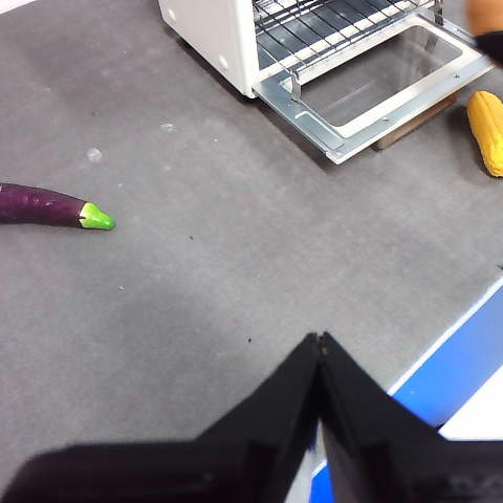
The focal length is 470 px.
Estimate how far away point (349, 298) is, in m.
0.479
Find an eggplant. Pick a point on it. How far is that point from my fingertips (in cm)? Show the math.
Where the fingertips would meet: pixel (321, 366), depth ≈ 12.3 cm
Eggplant: pixel (1, 203), depth ≈ 48.9 cm
Forward = object depth - fingertip depth = 48.9 - 12.3 = 36.6 cm
Right of the fingertips ≈ -32.5 cm
Down from the fingertips ≈ -7.9 cm
Total distance = √(forward² + right² + down²) = √(36.6² + (-32.5)² + (-7.9)²) = 49.6 cm
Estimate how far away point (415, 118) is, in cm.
59.5
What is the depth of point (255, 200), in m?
0.540
